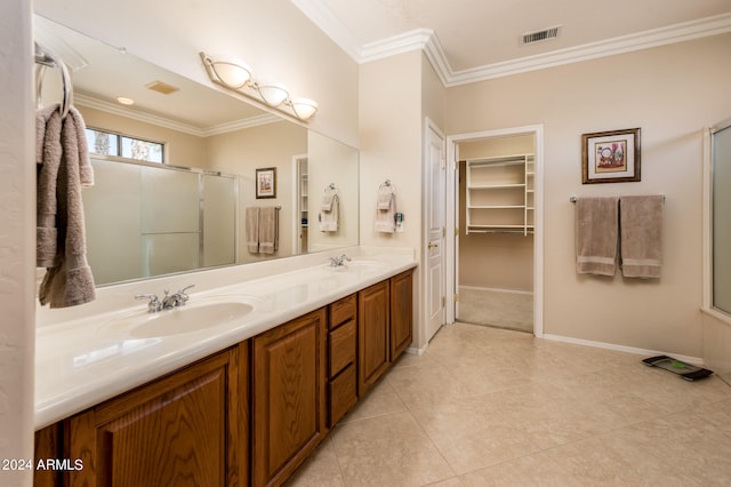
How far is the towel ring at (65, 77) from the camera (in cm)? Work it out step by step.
Endpoints: (35, 42), (68, 110)
Actual size ≈ 16.3 cm
Size in pixels = √((68 - 35)² + (110 - 42)²) = 76 px
Focal length ≈ 310 px
Depth = focal length × actual size / size in pixels = 310 × 16.3 / 76 = 66.5 cm
